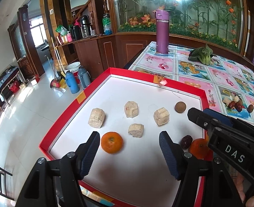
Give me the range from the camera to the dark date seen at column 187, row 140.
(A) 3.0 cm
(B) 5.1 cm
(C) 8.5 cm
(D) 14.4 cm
D

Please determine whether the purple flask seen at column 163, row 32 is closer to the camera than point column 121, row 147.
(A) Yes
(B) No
B

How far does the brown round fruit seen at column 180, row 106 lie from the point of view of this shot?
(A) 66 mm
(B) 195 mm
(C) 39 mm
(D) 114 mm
B

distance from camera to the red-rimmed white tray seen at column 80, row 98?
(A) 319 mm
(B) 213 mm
B

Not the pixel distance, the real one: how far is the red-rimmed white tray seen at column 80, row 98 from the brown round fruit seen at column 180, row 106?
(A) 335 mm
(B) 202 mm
B

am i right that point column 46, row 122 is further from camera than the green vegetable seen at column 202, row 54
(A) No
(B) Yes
B

